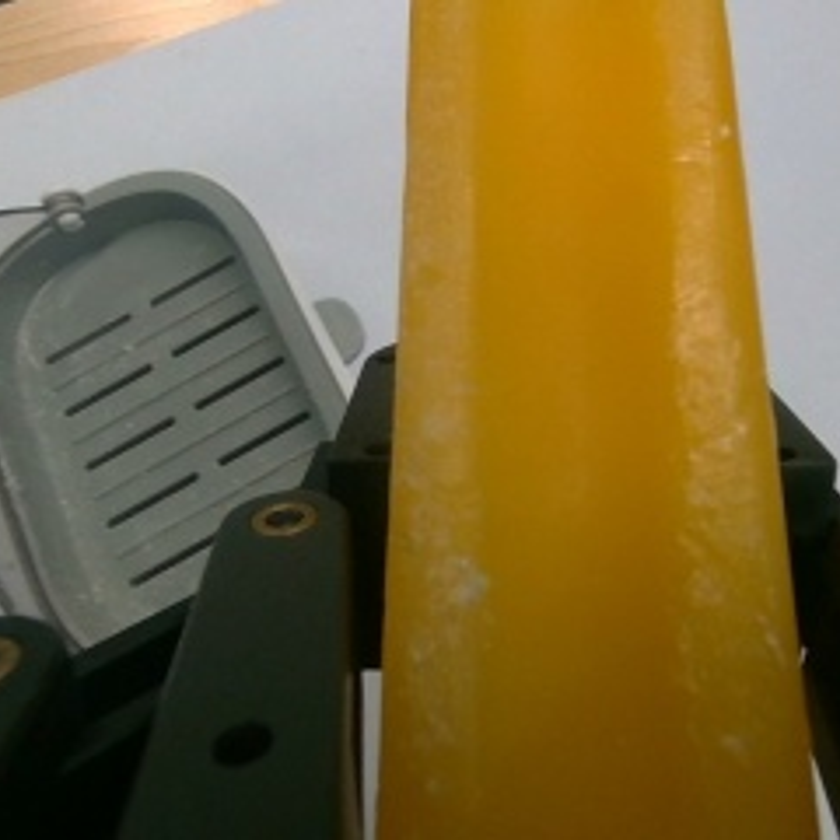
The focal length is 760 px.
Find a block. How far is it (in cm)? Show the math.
Location: (582, 383)
Edge pixels: (397, 419), (771, 419)
Apparent size = 771 − 397 = 374 px
Actual size ≈ 3.7 cm
Distance = focal length × actual size ÷ apparent size = 760 × 3.7 ÷ 374 = 7.5 cm
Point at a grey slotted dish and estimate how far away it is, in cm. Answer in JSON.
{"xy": [138, 376], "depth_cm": 19.4}
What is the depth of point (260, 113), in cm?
26.5
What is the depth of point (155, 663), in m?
0.073
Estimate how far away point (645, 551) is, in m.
0.069
